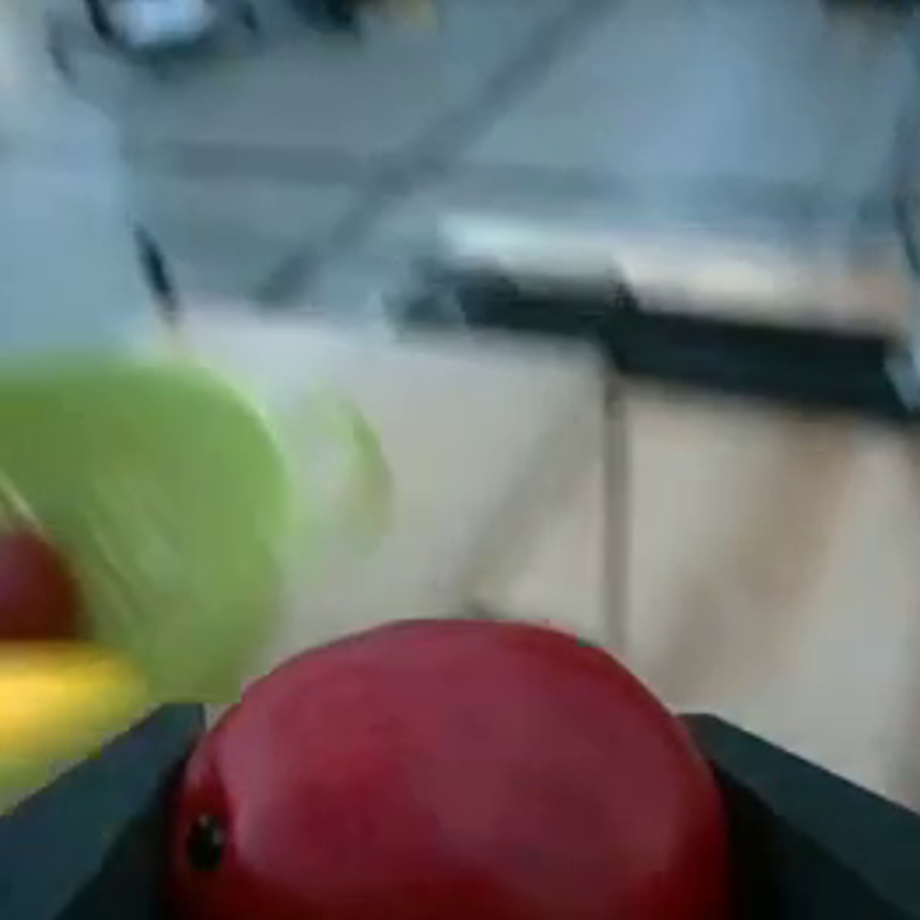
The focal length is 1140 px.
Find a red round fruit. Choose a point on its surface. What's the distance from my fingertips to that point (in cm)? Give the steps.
Where the fingertips would meet: pixel (440, 759), depth: about 11.0 cm
Red round fruit: pixel (453, 834), depth: about 7.7 cm
Forward = object depth - fingertip depth = 7.7 - 11.0 = -3.3 cm
Right of the fingertips: about -0.2 cm
Down from the fingertips: about 0.0 cm
Straight-line distance = sqrt(forward^2 + right^2 + down^2) = sqrt((-3.3)^2 + (-0.2)^2 + 0.0^2) = 3.3 cm
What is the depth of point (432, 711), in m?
0.082
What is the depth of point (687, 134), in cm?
310.5
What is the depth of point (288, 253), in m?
2.877
